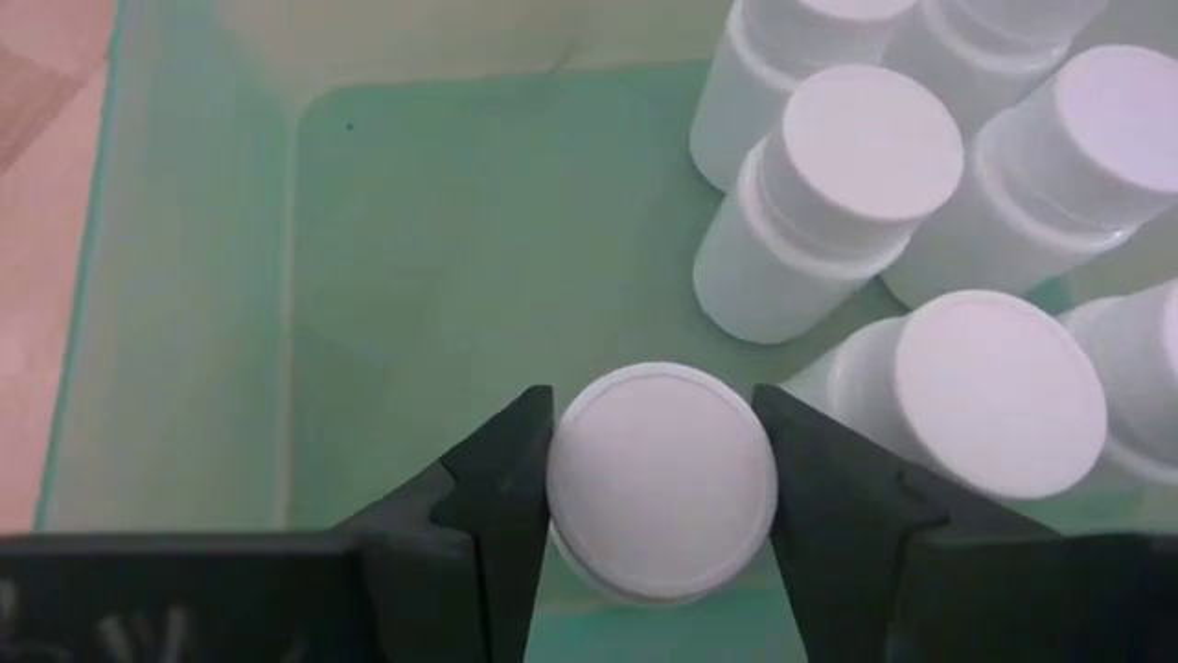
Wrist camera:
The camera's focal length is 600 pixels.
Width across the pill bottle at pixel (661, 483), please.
Approx. 3.5 centimeters
